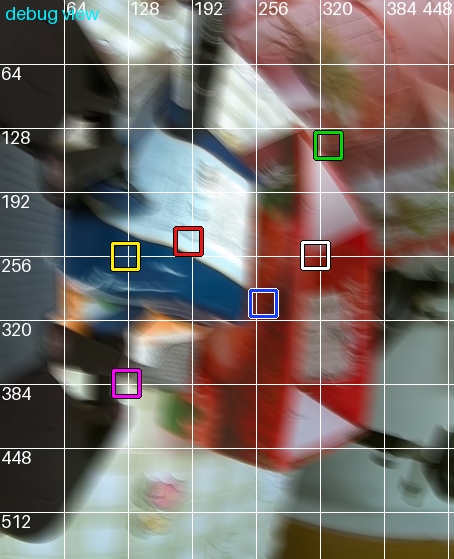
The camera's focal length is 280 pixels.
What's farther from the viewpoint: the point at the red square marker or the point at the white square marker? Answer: The point at the white square marker
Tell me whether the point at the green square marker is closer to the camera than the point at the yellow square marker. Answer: No
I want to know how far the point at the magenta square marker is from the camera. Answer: Approx. 8.9 inches
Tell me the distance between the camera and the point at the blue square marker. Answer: Approx. 8.5 inches
